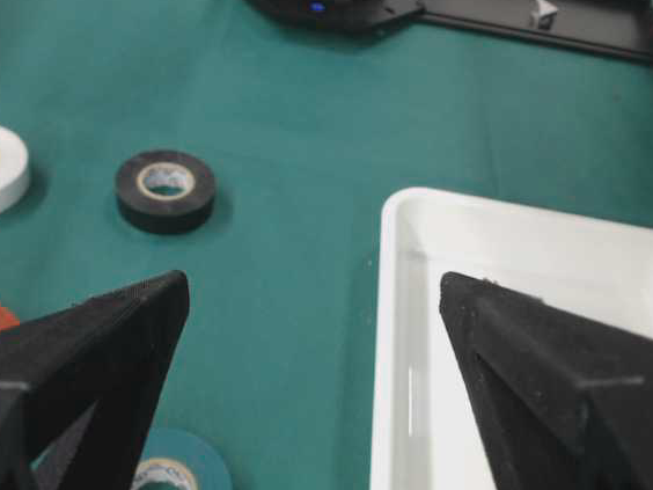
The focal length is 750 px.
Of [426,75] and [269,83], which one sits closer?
[269,83]

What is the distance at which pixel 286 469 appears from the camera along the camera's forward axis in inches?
15.17

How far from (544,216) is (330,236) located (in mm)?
144

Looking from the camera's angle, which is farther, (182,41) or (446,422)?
(182,41)

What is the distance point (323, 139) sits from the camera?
23.18 inches

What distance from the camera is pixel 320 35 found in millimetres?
699

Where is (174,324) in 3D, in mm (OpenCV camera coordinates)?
(-30, 16, 146)

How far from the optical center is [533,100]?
685mm

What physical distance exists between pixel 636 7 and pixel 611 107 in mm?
229

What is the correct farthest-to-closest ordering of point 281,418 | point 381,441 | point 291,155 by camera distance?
point 291,155, point 281,418, point 381,441

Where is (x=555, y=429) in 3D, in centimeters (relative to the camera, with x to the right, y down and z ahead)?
(2.9, 2.4, 9.6)

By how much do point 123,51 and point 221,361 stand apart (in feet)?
1.055

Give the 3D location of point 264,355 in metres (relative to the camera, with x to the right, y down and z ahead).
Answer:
(-0.036, 0.064, 0.434)

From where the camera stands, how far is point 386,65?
683 mm

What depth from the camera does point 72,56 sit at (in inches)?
24.02

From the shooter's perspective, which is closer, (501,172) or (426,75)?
(501,172)

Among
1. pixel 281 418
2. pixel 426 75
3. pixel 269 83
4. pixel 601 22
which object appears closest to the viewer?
pixel 281 418

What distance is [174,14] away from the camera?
0.681 metres

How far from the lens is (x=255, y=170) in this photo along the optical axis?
1.800 feet

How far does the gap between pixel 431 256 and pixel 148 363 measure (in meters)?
0.392

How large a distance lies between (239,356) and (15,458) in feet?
1.139

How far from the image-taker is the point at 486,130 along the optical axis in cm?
63.7
